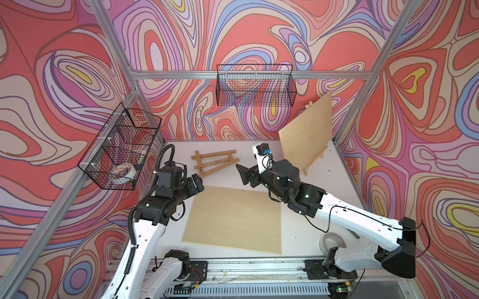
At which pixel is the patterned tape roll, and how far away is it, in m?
(128, 170), 0.728 m
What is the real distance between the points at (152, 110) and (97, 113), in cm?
38.2
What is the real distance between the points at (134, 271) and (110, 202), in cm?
52.2
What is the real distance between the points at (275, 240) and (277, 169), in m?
0.48
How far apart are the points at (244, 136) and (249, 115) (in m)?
0.17
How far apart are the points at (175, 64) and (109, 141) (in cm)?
46.8
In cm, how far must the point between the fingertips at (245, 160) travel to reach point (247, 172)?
9.9
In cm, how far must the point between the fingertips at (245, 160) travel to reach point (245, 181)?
10.0
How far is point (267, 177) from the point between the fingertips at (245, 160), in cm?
13.2
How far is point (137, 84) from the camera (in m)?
0.93
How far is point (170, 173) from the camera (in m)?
0.51
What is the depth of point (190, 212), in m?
0.91
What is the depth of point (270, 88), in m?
0.99
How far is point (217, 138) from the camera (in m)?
1.26
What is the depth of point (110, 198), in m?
0.79
